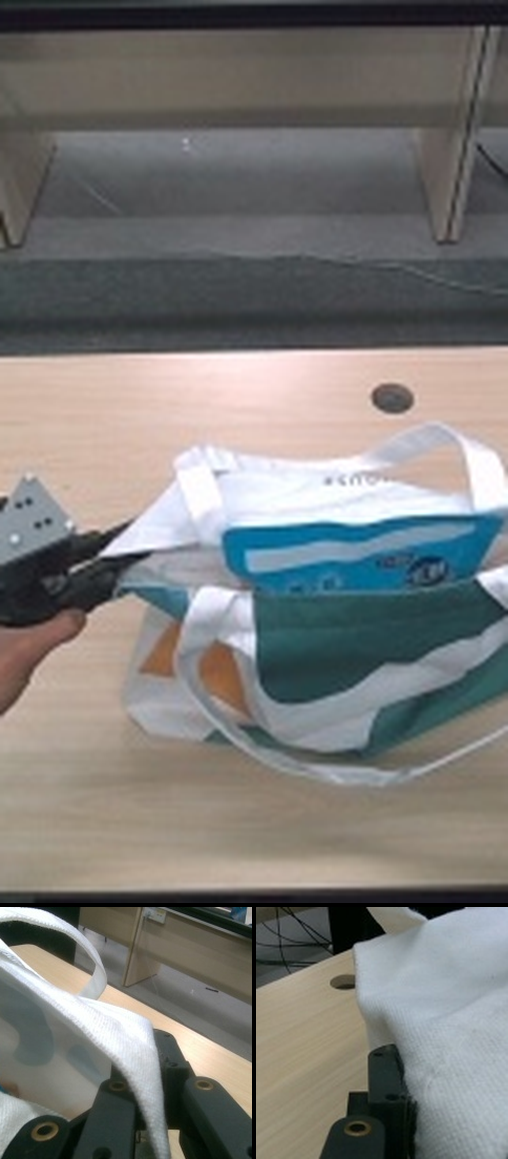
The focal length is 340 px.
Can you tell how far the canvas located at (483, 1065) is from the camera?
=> Approximately 8.1 cm.
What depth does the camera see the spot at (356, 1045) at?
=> Approximately 39.4 cm.
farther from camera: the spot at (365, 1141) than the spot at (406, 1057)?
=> No.
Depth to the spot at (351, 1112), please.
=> Approximately 8.6 cm.
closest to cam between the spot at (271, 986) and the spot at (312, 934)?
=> The spot at (271, 986).
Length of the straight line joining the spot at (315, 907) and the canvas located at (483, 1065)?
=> Approximately 199.9 cm.
